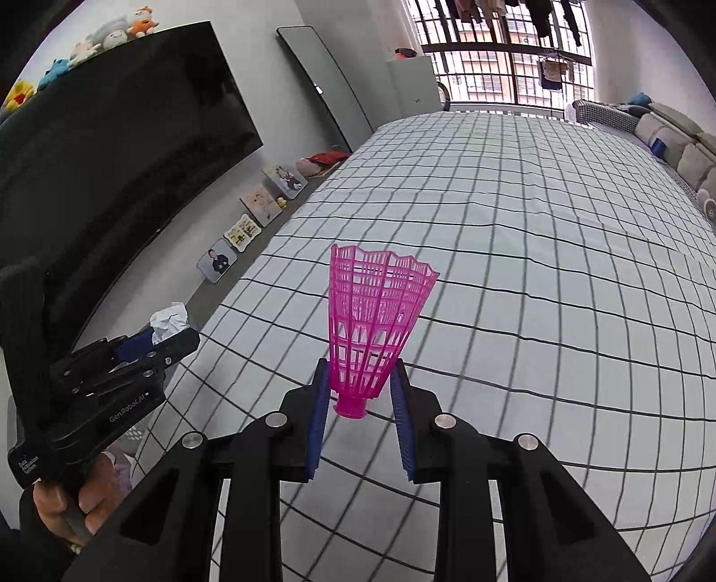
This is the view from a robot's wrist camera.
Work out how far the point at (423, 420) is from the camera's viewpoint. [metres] Its depth is about 0.081 m.
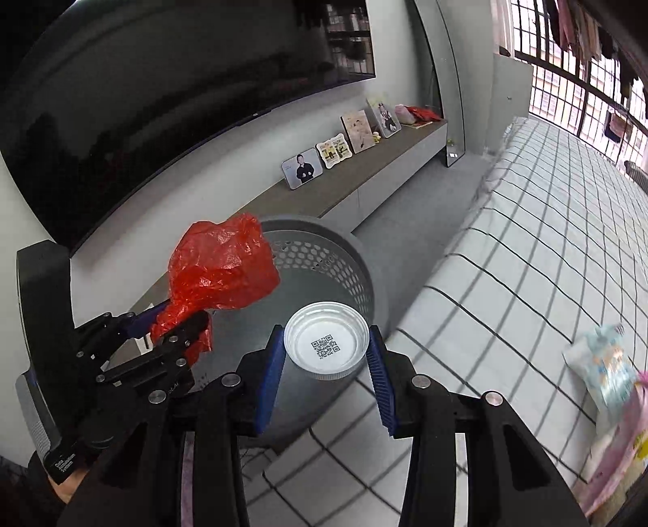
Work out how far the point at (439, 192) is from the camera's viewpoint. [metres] Its depth is about 1.382 m.
